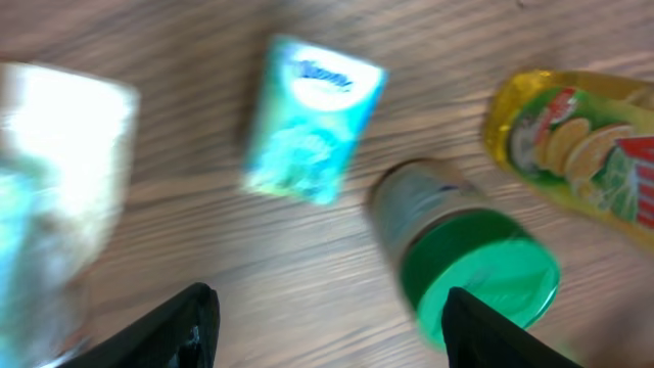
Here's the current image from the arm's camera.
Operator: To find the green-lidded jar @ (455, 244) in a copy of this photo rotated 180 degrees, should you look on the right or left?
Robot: Left
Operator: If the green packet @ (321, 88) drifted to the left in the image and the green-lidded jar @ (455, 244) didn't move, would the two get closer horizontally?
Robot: No
